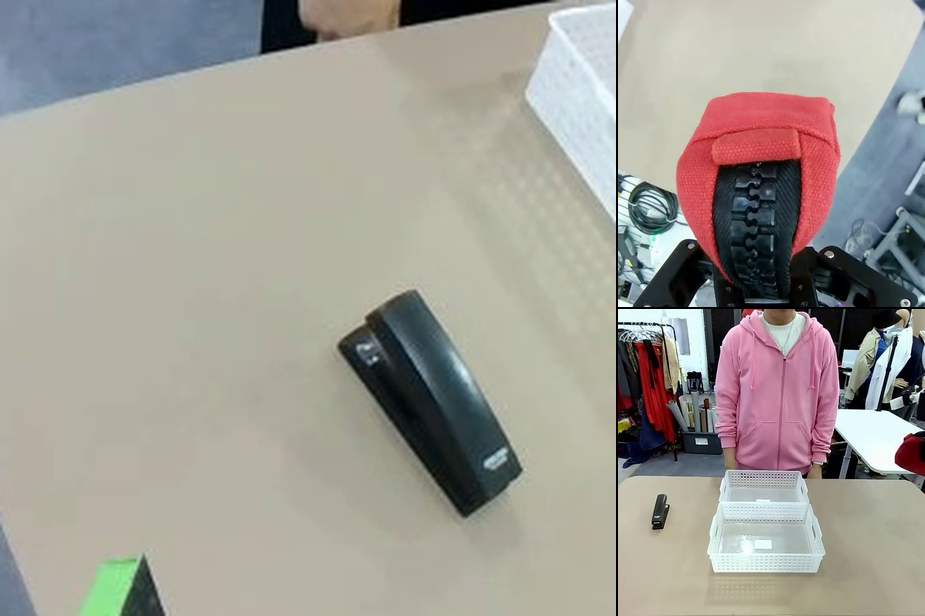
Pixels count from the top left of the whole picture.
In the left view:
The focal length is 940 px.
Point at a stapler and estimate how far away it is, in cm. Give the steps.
Position in the image: (430, 399)
Endpoints: (371, 311), (503, 491)
Span in pixels = sqrt((503 - 371)**2 + (491 - 311)**2) = 223 px
Actual span ~ 11.4 cm
Depth = focal length * actual span / span in pixels = 940 * 11.4 / 223 = 48.1 cm
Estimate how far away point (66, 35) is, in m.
1.769
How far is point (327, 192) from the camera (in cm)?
57.4
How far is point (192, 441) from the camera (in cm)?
47.2
